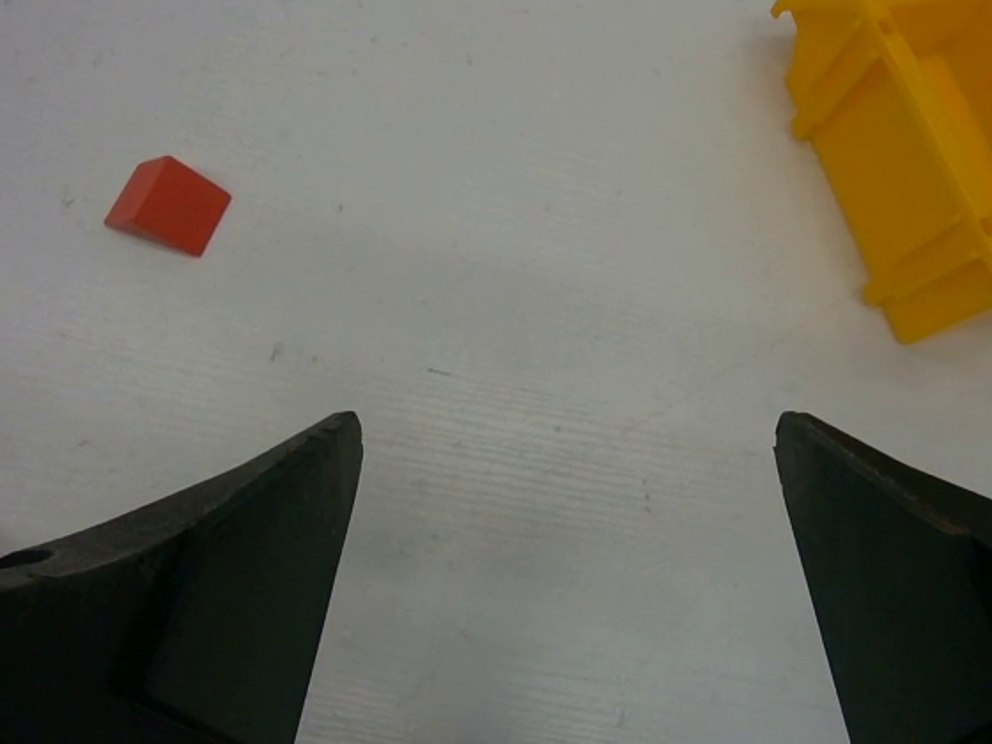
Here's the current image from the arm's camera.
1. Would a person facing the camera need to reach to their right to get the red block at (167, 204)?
Yes
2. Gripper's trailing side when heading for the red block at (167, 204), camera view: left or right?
Right
